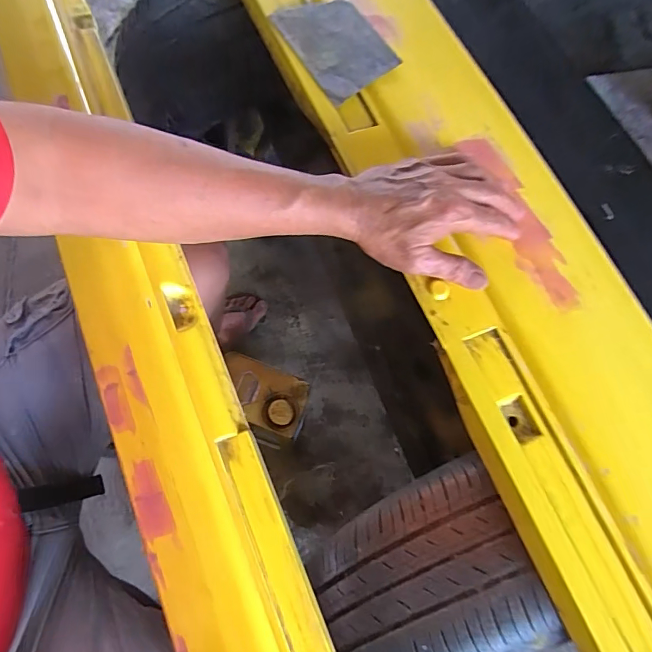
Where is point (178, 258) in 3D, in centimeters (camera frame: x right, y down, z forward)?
(-13.7, -6.2, 39.2)

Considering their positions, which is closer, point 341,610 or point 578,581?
point 578,581

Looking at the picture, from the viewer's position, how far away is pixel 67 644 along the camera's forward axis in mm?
378

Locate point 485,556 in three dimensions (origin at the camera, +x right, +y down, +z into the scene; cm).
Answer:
(13.5, 19.8, 38.2)

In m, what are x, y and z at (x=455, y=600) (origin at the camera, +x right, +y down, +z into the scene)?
(0.108, 0.233, 0.374)

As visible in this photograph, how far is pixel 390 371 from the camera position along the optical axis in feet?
1.912

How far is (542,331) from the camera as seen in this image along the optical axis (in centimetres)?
41.7

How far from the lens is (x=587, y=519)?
36.5cm

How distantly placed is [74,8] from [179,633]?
2.085 feet

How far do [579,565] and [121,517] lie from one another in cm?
81.5

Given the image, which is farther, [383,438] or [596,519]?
[383,438]

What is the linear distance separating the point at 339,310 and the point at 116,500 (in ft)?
2.141

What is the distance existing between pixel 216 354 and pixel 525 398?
0.889ft

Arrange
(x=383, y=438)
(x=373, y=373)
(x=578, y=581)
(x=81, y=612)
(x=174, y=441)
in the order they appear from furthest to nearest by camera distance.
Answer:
(x=383, y=438) > (x=373, y=373) > (x=81, y=612) > (x=578, y=581) > (x=174, y=441)

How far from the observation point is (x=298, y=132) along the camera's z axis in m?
0.689

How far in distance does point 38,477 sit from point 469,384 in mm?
432

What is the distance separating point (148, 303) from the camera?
0.356 metres

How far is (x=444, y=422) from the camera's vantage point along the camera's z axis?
545 mm

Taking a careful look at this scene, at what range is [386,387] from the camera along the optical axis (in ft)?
1.890

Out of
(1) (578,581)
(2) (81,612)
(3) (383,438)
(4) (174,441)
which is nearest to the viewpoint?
(4) (174,441)

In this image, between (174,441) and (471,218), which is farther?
(471,218)

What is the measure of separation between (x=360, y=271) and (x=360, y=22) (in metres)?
0.287

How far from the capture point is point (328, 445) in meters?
0.955
